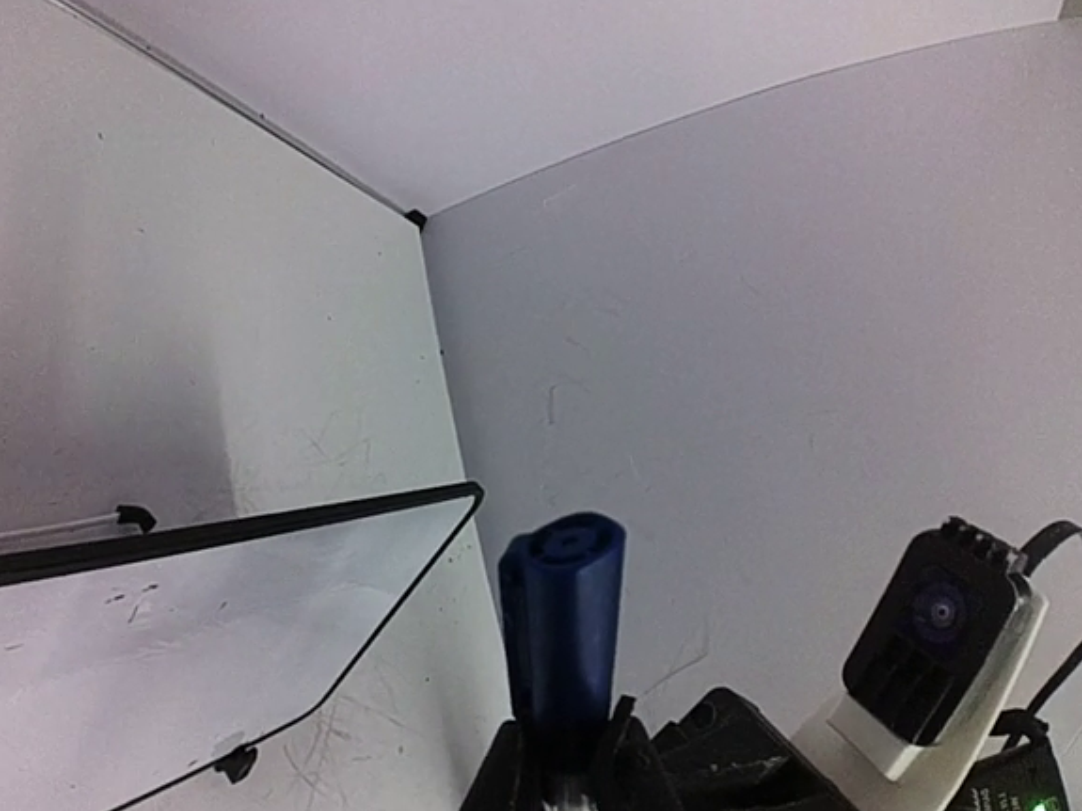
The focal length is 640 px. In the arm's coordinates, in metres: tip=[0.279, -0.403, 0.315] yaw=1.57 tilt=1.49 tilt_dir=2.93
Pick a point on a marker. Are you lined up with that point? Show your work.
Marker: pixel (561, 571)
Where the gripper would land, going straight down: left of the picture
Error right in the picture ≈ -0.036 m (measured in the arm's xy plane; from this camera angle, the point appears right of the landing spot)
Error up in the picture ≈ 0.005 m
Picture right, in the arm's axes = (cos(yaw), sin(yaw)) = (cos(1.57), sin(1.57)) = (0.001, 1.000)
Picture up, in the arm's axes = (-sin(yaw), cos(yaw)) = (-1.000, 0.001)
Move = error right × picture right + error up × picture up = -0.036 × (0.001, 1.000) + 0.005 × (-1.000, 0.001) = (-0.005, -0.036) m
Goal = tip + move = (0.279, -0.403) + (-0.005, -0.036) = (0.274, -0.439) m
Length of the move = √((-0.005)² + (-0.036)²) = 0.036 m
Lined up (within 0.02 m)? 0.036 ≥ 0.02, so no
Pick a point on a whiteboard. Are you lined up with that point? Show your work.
Whiteboard: pixel (155, 651)
Where the gripper would land, going straight down: left of the picture
Error right in the picture ≈ 0.010 m
Error up in the picture ≈ 0.041 m
Picture right, in the arm's axes = (cos(yaw), sin(yaw)) = (cos(1.57), sin(1.57)) = (0.001, 1.000)
Picture up, in the arm's axes = (-sin(yaw), cos(yaw)) = (-1.000, 0.001)
Move = error right × picture right + error up × picture up = 0.010 × (0.001, 1.000) + 0.041 × (-1.000, 0.001) = (-0.041, 0.010) m
Goal = tip + move = (0.279, -0.403) + (-0.041, 0.010) = (0.238, -0.393) m
Length of the move = √((-0.041)² + 0.010²) = 0.042 m
Lined up (within 0.02 m)? 0.042 ≥ 0.02, so no
